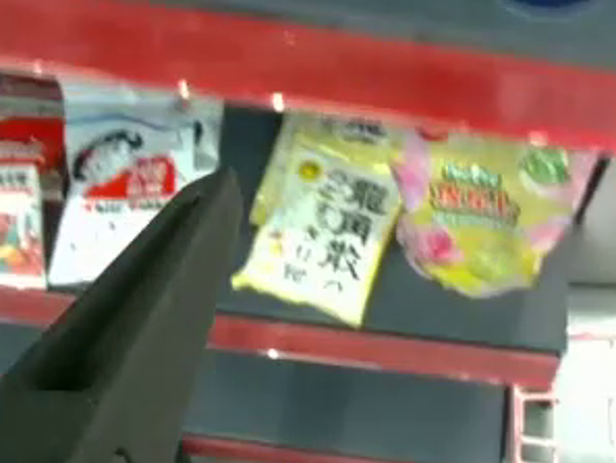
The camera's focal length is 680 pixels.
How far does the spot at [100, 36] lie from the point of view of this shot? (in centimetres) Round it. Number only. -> 33
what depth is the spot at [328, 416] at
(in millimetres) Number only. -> 1016
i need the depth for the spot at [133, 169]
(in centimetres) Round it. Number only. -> 72
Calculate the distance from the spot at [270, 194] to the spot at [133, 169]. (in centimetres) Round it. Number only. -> 13
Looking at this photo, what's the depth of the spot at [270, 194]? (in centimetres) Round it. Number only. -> 72
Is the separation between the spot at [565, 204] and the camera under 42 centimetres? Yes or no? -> no
